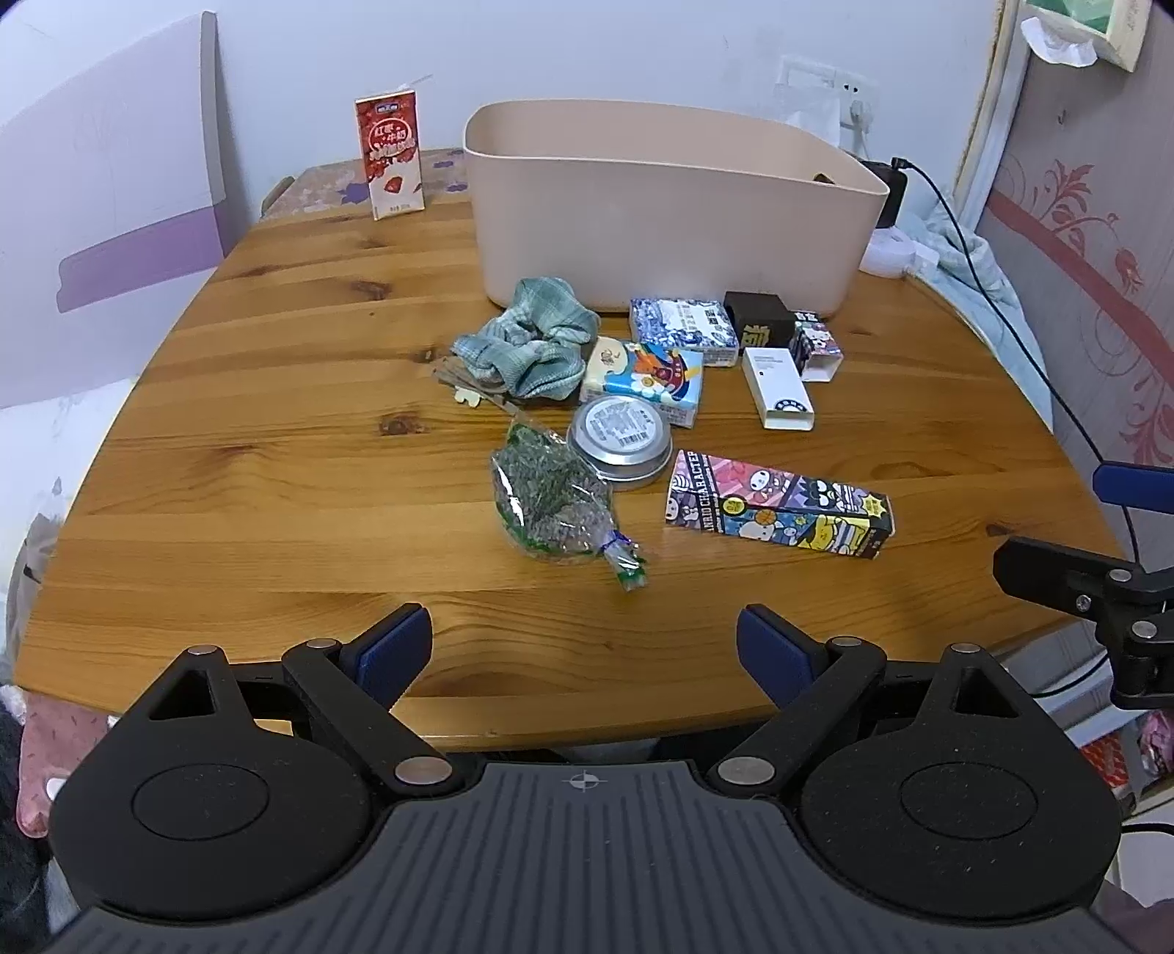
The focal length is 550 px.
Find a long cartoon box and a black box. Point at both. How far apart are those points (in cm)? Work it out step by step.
Long cartoon box: at (778, 507), depth ≈ 23.6 cm
Black box: at (760, 323), depth ≈ 32.6 cm
Offset in the image plane ≈ 11.4 cm
Depth offset = 32.6 − 23.6 = 9.0 cm
Distance = √(offset in the image plane² + depth offset²) = √(11.4² + 9.0²) = 14.5 cm
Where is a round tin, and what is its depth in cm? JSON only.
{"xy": [621, 441], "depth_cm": 26.2}
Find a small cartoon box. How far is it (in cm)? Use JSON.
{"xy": [819, 346], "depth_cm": 32.1}
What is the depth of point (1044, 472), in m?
0.297
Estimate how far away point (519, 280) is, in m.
0.316
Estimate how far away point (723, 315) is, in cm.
33.3
